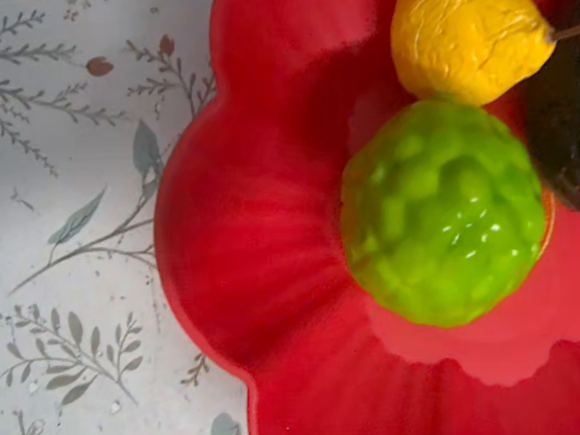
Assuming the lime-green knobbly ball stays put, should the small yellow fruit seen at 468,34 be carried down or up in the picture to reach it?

down

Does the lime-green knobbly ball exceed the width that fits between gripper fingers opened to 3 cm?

yes

